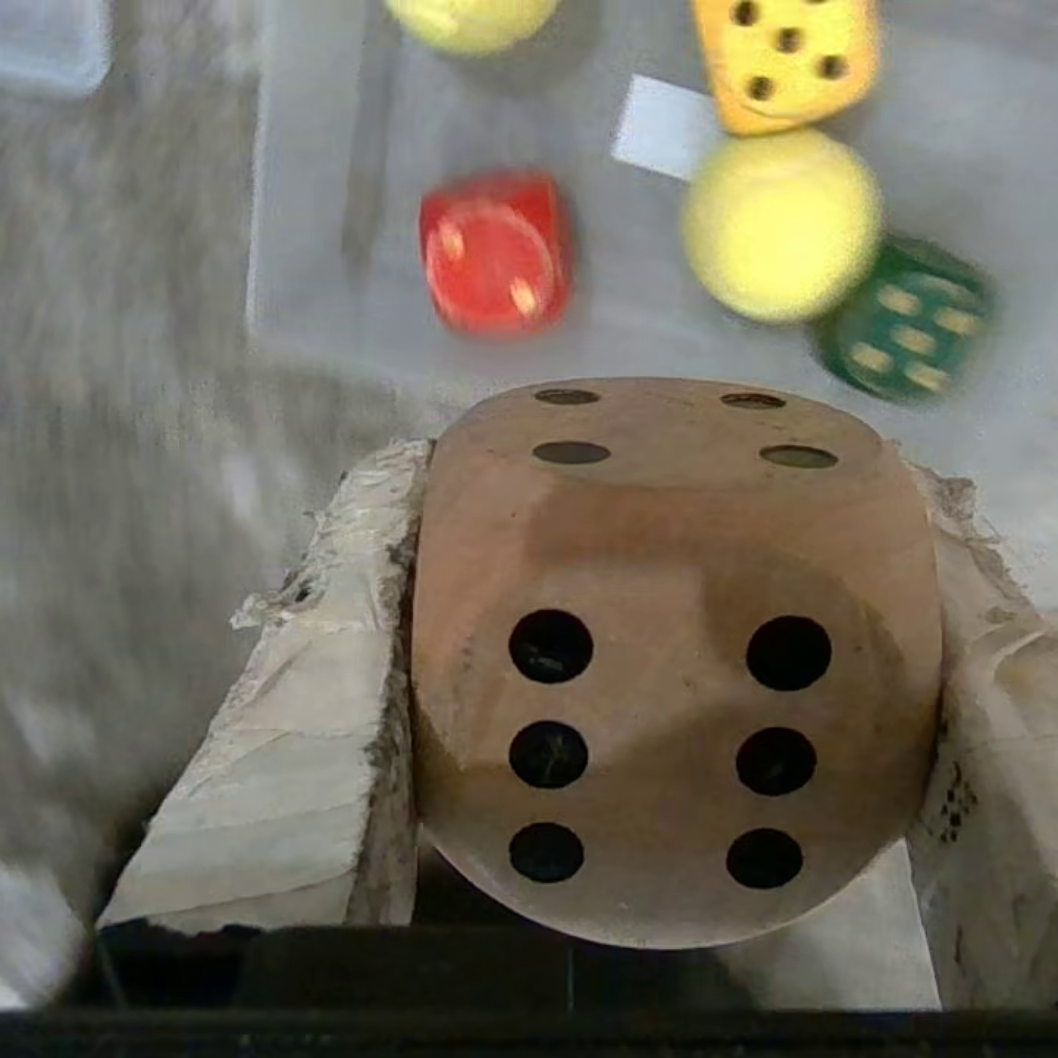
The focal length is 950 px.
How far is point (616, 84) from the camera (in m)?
0.34
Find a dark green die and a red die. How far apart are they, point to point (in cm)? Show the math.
Dark green die: at (894, 340), depth ~ 32.9 cm
Red die: at (495, 259), depth ~ 32.9 cm
Gap across the image ~ 14.2 cm
Depth gap = 32.9 - 32.9 = 0.0 cm
Straight-line distance = sqrt(gap across the image**2 + depth gap**2) = sqrt(14.2**2 + 0.0**2) = 14.2 cm
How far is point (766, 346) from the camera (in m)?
0.39
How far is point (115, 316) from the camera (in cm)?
40.8
